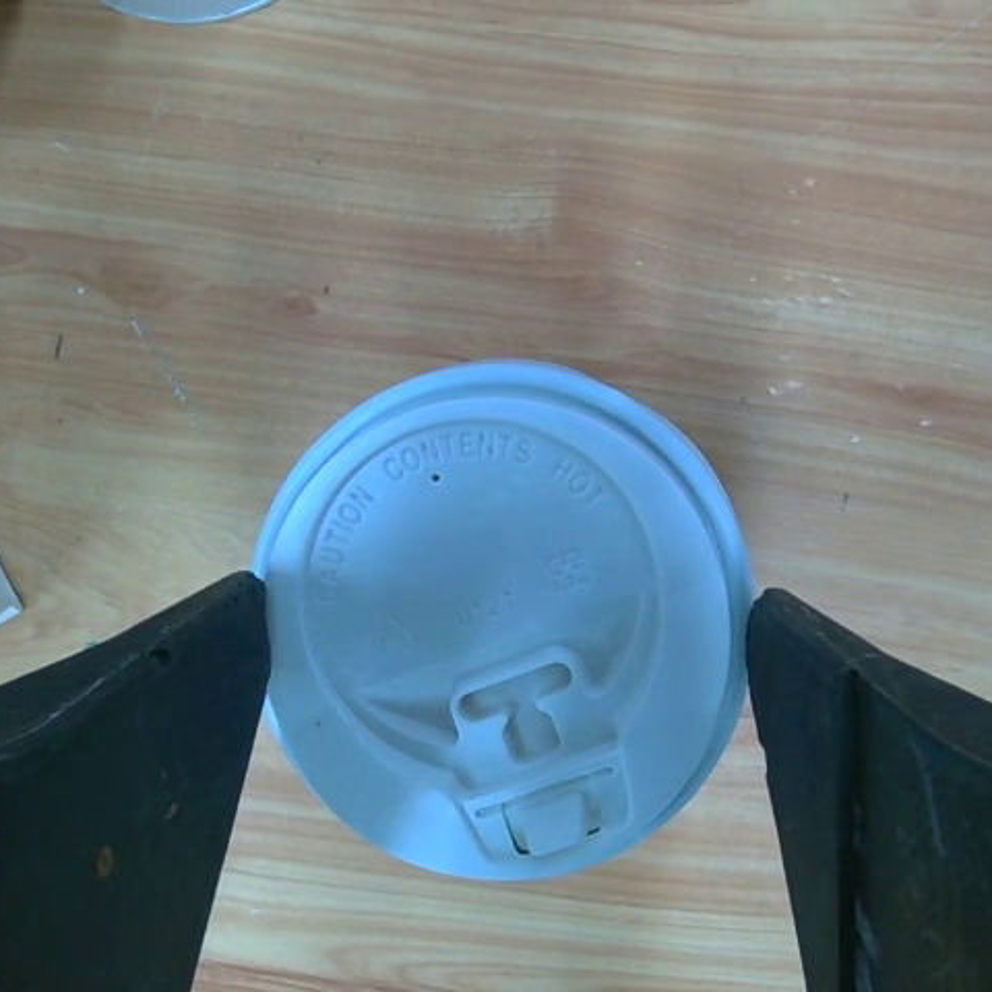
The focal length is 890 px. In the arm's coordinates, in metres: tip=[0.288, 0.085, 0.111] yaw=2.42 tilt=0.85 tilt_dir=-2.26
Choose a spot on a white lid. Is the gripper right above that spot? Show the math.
White lid: pixel (499, 556)
Spot straight below the gripper: (507, 598)
Error right in the picture ~ 0.000 m
Error up in the picture ~ 0.008 m
Picture right, in the arm's axes = (cos(yaw), sin(yaw)) = (cos(2.42), sin(2.42)) = (-0.751, 0.661)
Picture up, in the arm's axes = (-sin(yaw), cos(yaw)) = (-0.661, -0.751)
Move = error right * picture right + error up * picture up = 0.000 * (-0.751, 0.661) + 0.008 * (-0.661, -0.751) = (-0.005, -0.006) m
Target = tip + move = (0.288, 0.085) + (-0.005, -0.006) = (0.283, 0.079) m
Length of the move = sqrt((-0.005)**2 + (-0.006)**2) = 0.008 m
Lined up (within 0.02 m)? 0.008 < 0.02, so yes
